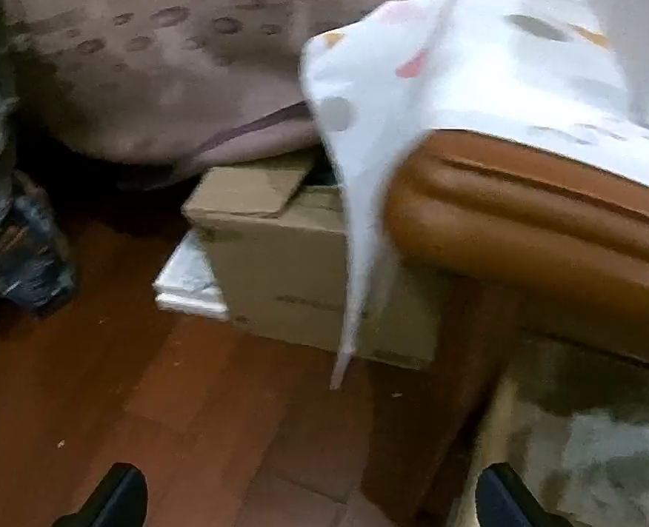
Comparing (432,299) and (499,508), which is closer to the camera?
(499,508)

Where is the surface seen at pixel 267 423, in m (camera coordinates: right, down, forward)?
(-0.075, 0.210, 0.572)

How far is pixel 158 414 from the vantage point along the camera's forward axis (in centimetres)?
59.0

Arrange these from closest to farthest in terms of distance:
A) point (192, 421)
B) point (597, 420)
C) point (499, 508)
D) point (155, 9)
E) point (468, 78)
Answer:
point (499, 508) → point (468, 78) → point (597, 420) → point (155, 9) → point (192, 421)

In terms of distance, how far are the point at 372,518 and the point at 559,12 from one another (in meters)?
0.53

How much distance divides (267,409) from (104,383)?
26.8cm

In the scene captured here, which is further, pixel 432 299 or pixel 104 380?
pixel 104 380

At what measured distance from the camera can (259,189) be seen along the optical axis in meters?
0.52

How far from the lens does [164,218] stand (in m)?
0.89

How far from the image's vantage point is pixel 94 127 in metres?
0.64

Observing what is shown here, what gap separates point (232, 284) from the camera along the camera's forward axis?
589mm

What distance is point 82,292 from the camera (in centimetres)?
76.9

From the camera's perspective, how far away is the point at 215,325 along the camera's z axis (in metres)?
0.69

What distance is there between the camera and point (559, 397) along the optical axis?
0.29m

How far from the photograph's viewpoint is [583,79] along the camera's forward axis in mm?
147

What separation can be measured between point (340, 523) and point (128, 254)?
2.037ft

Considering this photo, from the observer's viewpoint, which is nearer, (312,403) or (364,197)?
(364,197)

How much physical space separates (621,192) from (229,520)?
54.0 cm

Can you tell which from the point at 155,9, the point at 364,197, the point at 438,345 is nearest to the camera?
the point at 438,345

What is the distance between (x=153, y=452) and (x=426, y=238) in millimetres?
563

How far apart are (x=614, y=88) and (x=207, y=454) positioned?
0.58m

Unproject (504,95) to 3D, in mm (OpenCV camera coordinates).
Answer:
(57, -56, 134)

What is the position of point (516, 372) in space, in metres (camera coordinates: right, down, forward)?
(0.110, 0.059, 0.238)
